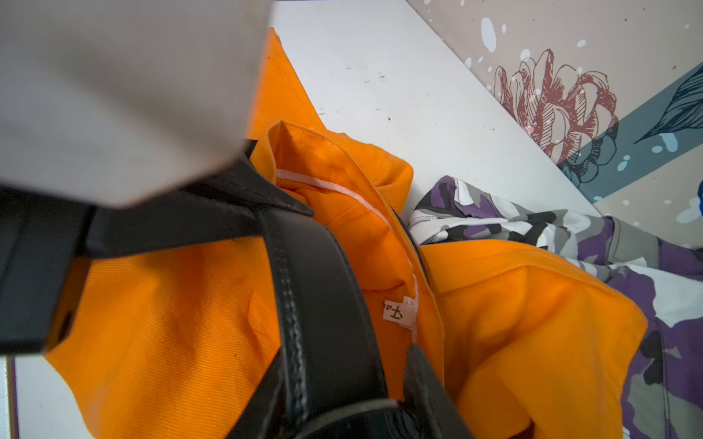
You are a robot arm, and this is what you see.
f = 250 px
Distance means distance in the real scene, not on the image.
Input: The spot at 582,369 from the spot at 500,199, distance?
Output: approximately 8.9 inches
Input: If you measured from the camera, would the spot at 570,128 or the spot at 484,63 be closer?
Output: the spot at 570,128
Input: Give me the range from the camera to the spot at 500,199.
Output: approximately 14.5 inches
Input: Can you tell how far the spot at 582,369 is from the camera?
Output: approximately 7.6 inches
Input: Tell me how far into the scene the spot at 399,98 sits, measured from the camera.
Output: approximately 17.0 inches
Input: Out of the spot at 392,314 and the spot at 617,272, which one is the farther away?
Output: the spot at 617,272
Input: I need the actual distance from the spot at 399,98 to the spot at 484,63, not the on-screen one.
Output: approximately 10.3 inches
